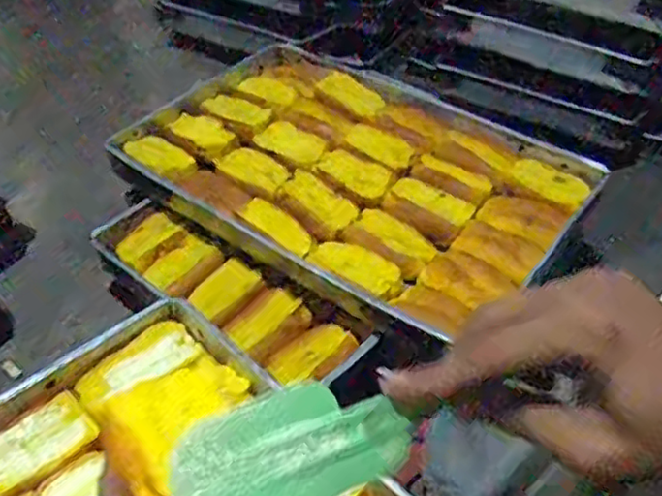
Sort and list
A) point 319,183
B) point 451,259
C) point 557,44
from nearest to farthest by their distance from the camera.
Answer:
point 451,259 → point 319,183 → point 557,44

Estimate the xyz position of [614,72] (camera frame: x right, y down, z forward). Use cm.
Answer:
(50.6, -31.3, 118.3)

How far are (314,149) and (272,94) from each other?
6.38 inches

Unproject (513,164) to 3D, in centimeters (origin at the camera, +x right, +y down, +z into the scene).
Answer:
(27.6, -12.7, 100.4)

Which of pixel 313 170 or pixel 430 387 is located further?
pixel 313 170

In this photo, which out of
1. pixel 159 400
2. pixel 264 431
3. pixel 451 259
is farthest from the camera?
pixel 451 259

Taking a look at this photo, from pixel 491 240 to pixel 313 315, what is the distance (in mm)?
258

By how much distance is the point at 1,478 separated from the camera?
553 mm

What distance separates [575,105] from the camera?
1268 mm

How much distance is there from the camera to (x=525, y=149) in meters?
1.012

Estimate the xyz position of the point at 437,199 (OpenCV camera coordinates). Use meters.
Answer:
(0.150, -0.069, 0.932)

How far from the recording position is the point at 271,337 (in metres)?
0.908

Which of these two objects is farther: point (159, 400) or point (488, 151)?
point (488, 151)

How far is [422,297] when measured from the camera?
81.7 cm

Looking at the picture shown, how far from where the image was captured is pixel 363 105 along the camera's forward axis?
1107 mm

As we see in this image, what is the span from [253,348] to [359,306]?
0.653 feet

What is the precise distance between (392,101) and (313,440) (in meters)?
0.924

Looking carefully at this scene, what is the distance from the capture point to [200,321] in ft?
2.148

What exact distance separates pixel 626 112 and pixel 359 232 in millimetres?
662

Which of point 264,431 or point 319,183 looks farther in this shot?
point 319,183

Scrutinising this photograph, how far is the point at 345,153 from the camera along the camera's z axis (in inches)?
39.89

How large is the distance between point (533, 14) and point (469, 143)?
1.184 ft

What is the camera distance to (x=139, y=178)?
973 millimetres
